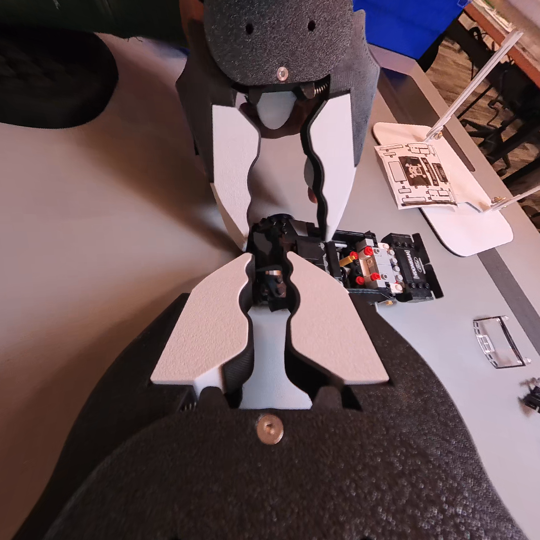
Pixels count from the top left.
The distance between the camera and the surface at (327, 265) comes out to seventeen centimetres.
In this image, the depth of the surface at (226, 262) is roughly eighteen centimetres.
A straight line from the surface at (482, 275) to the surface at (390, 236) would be seventeen centimetres long.
